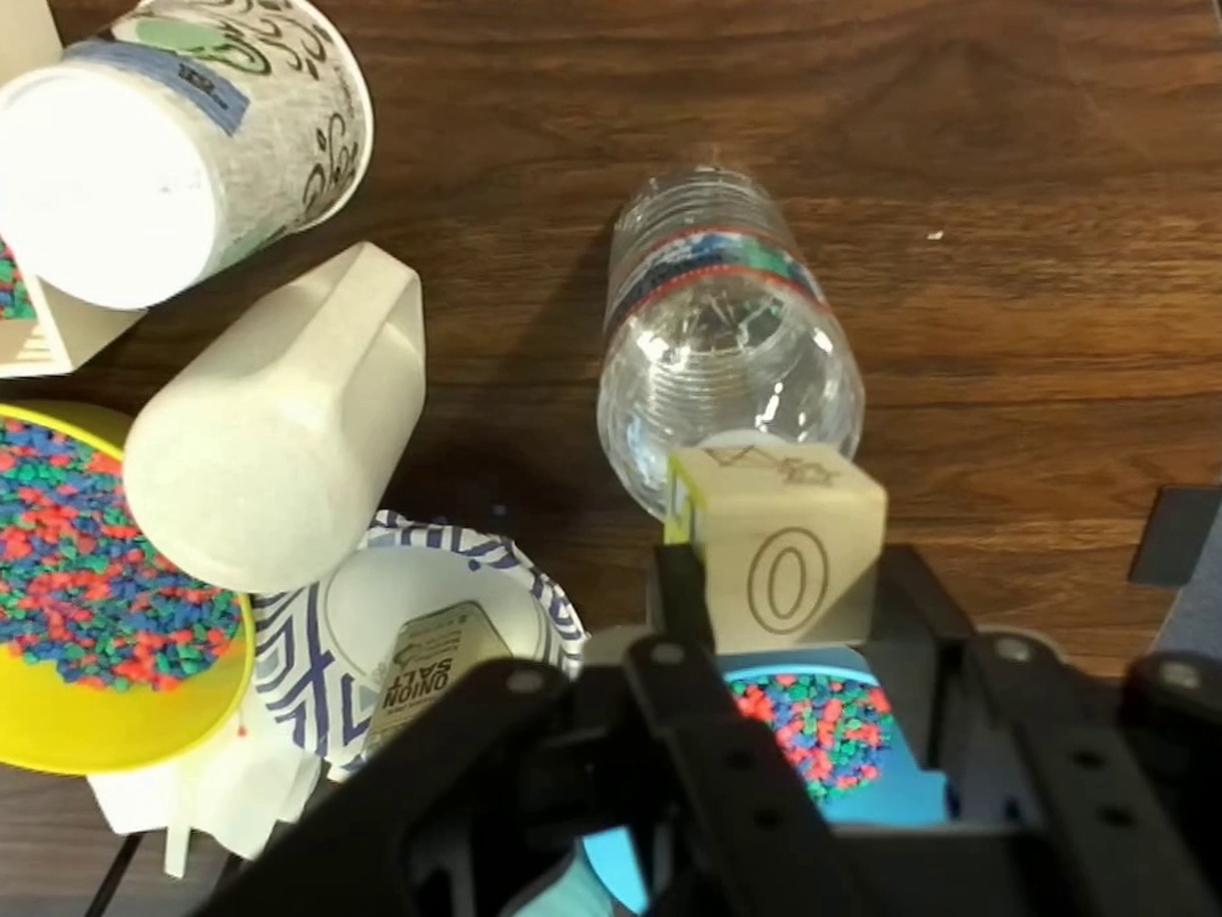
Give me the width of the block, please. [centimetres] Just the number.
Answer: 3.0
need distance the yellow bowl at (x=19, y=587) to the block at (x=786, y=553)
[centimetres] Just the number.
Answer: 39.5
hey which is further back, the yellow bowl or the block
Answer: yellow bowl
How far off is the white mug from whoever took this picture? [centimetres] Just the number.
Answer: 29.4
